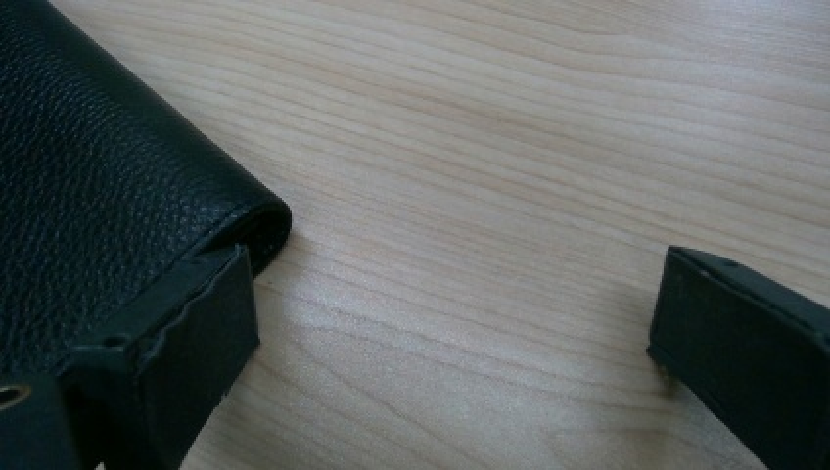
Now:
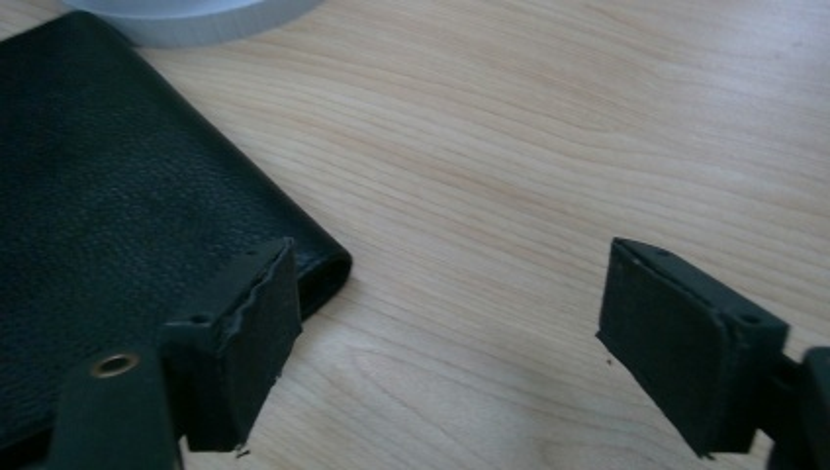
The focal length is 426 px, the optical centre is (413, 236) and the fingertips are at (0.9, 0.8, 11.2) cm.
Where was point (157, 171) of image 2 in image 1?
[17, 109]
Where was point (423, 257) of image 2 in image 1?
[387, 203]
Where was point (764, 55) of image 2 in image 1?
out of view
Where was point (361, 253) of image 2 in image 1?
[306, 203]
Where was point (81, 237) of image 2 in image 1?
out of view
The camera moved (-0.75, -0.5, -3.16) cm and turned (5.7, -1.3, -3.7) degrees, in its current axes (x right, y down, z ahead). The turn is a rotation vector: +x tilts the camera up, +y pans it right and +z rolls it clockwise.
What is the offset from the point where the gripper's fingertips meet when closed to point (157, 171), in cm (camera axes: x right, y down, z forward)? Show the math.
Same point in image 1: (17, 109)
Lens distortion: small
Without the rotation = (17, 109) rotated by (-5.7, 1.3, 3.7) degrees = (52, 132)
Disparity in x = 52 - 157 = -105 px
Pixels from centre = 52 - 413 = -361 px
Depth = (focal length × move right - pixels from centre × move ahead) / disparity = (426 × (-0.75) - (-361) × (-3.16)) / (-105) = (-319.5 - 1140.76) / (-105) = -1460.26 / (-105) = 13.9 cm
Right of the camera = (x - centre x) × depth / focal length = (157 - 413) × 13.9 / 426 = -8.4 cm
Down from the camera = (y - centre y) × depth / focal length = (171 - 236) × 13.9 / 426 = -2.1 cm
From the fingertips = (right, down, depth) - fingertips = (-8.4, -2.1, 13.9) - (0.9, 0.8, 11.2) = (-9.3, -2.9, 2.7) cm
If I closed now, would that point be between the fingertips? no
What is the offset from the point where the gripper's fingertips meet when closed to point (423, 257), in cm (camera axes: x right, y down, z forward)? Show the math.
Same point in image 1: (387, 203)
Lens distortion: small
Without the rotation = (387, 203) rotated by (-5.7, 1.3, 3.7) degrees = (398, 244)
Disparity in x = 398 - 423 = -25 px
Pixels from centre = 398 - 413 = -15 px
Depth = (focal length × move right - pixels from centre × move ahead) / disparity = (426 × (-0.75) - (-15) × (-3.16)) / (-25) = (-319.5 - 47.4) / (-25) = -366.9 / (-25) = 14.7 cm
Right of the camera = (x - centre x) × depth / focal length = (423 - 413) × 14.7 / 426 = 0.3 cm
Down from the camera = (y - centre y) × depth / focal length = (257 - 236) × 14.7 / 426 = 0.7 cm
From the fingertips = (right, down, depth) - fingertips = (0.3, 0.7, 14.7) - (0.9, 0.8, 11.2) = (-0.6, -0.1, 3.5) cm
If I closed now, would that point be between the fingertips? no
